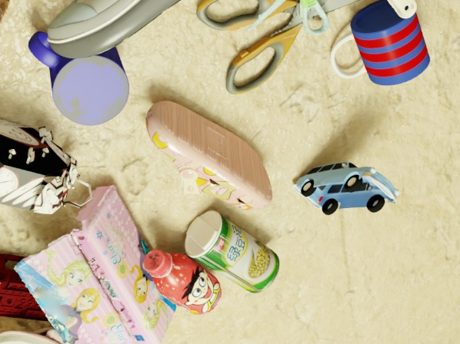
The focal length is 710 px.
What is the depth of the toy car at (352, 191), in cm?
89.5
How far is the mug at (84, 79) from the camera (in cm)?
75.7
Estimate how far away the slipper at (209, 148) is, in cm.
86.0
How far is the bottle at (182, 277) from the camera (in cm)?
92.5
